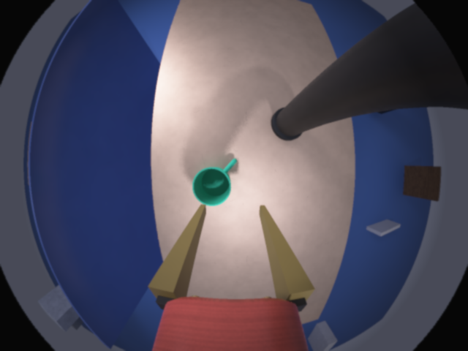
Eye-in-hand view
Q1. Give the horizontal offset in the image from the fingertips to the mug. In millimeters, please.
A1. 51 mm left

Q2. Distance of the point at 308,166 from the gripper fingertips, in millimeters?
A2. 305 mm

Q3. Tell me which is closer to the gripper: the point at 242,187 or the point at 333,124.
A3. the point at 242,187

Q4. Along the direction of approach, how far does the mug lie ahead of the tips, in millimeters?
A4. 199 mm

